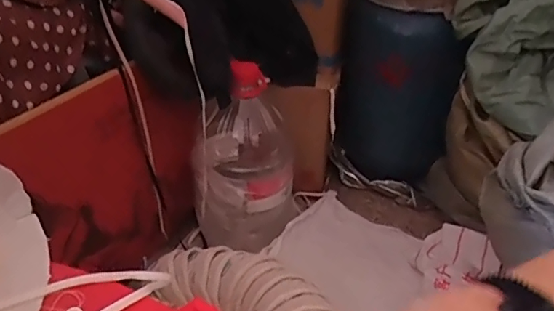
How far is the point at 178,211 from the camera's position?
1171mm

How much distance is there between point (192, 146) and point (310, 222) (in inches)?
14.04

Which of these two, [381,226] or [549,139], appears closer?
[549,139]

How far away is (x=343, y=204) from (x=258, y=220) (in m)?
0.292

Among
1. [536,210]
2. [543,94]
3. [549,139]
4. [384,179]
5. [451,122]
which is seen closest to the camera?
[536,210]

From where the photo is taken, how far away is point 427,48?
1157 millimetres

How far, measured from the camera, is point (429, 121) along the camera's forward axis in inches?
52.73

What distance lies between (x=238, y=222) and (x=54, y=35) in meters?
0.578

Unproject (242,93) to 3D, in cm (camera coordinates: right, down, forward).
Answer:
(-7.1, -12.9, 103.0)

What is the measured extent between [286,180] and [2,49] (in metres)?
0.651

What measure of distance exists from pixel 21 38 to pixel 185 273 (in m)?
0.464

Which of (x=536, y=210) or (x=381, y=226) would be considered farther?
(x=381, y=226)

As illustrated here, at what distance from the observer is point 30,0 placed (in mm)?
689

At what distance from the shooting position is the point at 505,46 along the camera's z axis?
1.042 metres

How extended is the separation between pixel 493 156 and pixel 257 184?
527mm

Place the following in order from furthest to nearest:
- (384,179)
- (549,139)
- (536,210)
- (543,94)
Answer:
(384,179)
(543,94)
(549,139)
(536,210)

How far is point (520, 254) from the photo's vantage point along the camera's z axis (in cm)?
85.1

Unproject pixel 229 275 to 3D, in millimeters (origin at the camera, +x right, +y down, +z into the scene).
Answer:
(-83, 210, 868)

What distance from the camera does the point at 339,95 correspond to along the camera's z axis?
1.366m

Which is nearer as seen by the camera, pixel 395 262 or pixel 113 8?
pixel 113 8

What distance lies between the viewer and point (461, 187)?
4.077 ft

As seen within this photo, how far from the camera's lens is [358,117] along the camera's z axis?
140.1 cm

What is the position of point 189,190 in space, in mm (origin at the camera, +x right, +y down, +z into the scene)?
(-199, 79, 1134)
